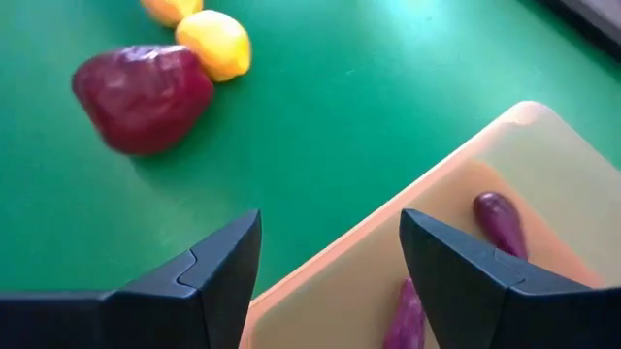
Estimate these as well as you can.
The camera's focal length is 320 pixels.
**Question:** Please tell me the depth of the red fruit @ (143, 86) as seen from the camera. Answer in millimeters.
**Answer:** ~206 millimetres

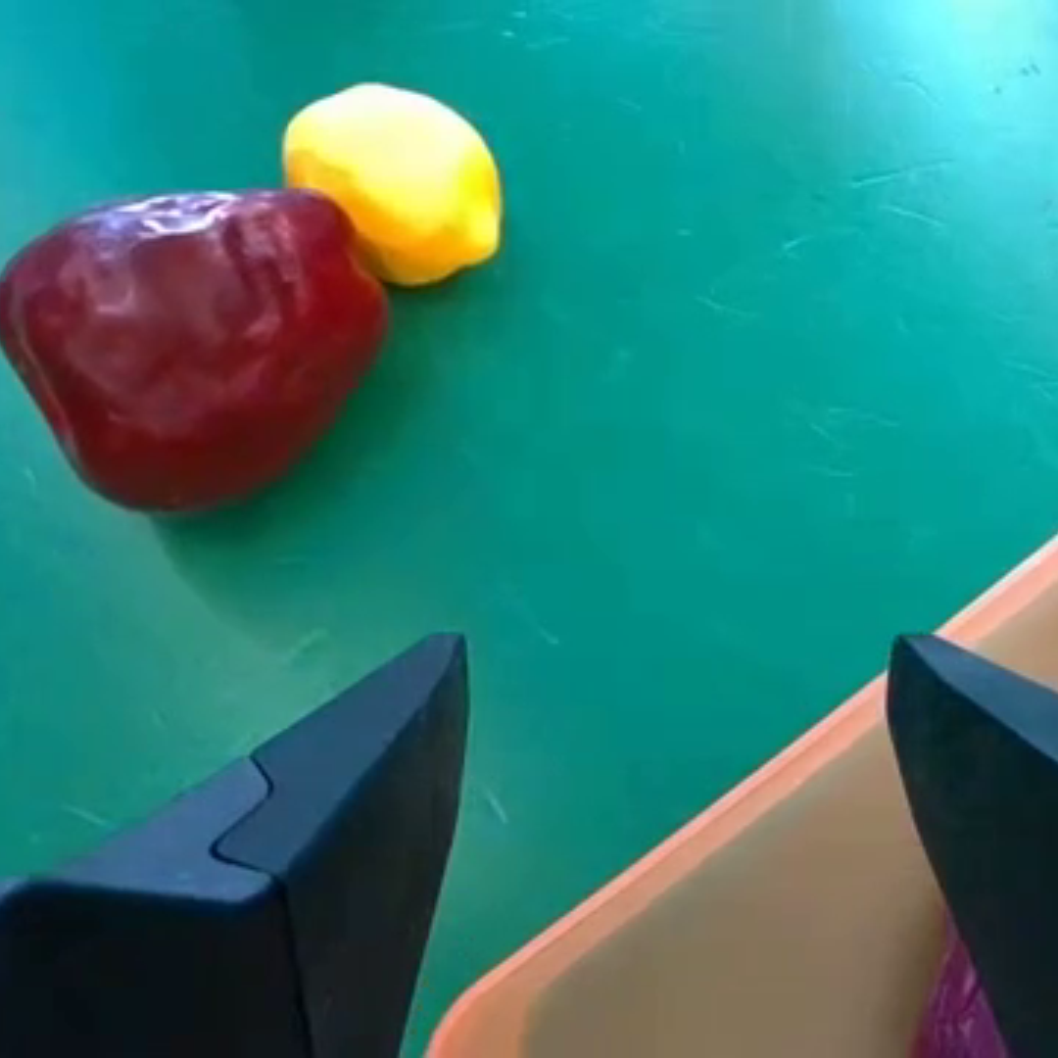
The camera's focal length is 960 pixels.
**Question:** Please tell me the depth of the yellow lemon as seen from the camera. Answer in millimeters.
**Answer:** ~253 millimetres

